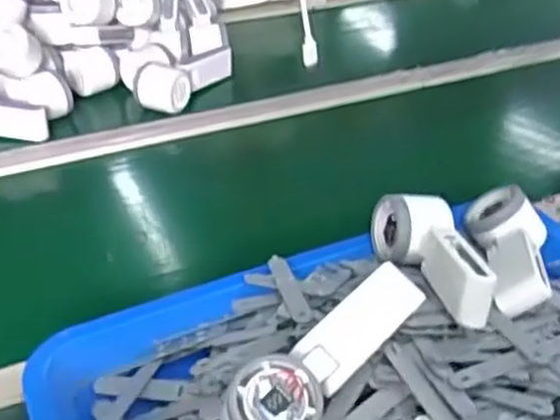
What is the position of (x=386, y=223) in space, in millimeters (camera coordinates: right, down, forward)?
(92, 12, 617)

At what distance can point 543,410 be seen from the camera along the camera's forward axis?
1.522 ft

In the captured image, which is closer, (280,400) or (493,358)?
(280,400)

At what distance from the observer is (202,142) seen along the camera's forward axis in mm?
1985

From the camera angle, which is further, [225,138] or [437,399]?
[225,138]

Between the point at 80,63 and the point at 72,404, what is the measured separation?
0.60m

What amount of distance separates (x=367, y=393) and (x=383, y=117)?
142.9cm

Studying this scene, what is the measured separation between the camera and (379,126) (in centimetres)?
185.8

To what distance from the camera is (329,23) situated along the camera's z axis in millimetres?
1390

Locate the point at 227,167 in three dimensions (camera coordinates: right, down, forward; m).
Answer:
(-0.146, -0.118, 2.020)

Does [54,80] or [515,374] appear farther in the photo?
[54,80]

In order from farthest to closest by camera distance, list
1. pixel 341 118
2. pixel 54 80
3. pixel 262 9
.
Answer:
pixel 341 118
pixel 262 9
pixel 54 80

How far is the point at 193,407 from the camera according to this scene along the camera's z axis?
507 millimetres

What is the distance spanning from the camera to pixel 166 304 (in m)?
0.59

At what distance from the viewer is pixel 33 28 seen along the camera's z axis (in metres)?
1.02

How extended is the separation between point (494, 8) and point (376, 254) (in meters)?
1.24

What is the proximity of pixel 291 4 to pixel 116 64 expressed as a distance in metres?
0.44

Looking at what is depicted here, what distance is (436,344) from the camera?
500 millimetres

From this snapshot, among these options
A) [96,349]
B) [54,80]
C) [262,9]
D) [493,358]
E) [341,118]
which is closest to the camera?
[493,358]

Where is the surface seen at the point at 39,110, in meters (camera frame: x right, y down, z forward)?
(-0.296, -0.122, 0.906)

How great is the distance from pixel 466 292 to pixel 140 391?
24.5cm

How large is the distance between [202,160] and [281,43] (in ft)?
2.36

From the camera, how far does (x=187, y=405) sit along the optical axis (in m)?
0.52
